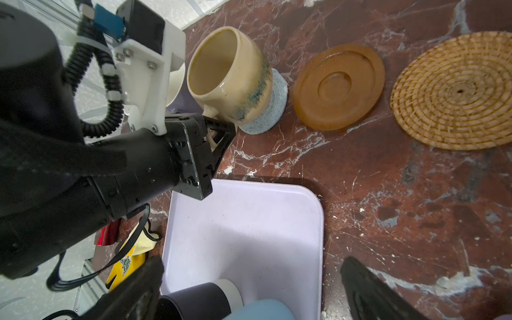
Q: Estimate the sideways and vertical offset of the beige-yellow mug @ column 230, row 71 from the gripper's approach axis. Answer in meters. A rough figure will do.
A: left 0.02 / up 0.08
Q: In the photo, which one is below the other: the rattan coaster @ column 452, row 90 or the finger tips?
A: the finger tips
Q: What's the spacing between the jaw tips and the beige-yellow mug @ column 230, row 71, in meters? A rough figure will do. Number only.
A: 0.16
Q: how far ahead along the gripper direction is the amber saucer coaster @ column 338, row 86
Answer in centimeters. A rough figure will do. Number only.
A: 19
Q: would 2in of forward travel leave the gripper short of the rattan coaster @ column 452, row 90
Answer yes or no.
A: yes
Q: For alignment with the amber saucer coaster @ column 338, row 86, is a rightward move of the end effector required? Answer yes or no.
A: yes
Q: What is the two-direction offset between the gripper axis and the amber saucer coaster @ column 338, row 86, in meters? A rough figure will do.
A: right 0.12 / up 0.06
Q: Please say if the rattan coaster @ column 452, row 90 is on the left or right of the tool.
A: right
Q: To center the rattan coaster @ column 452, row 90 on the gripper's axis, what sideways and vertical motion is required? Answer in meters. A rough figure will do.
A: right 0.20 / up 0.07
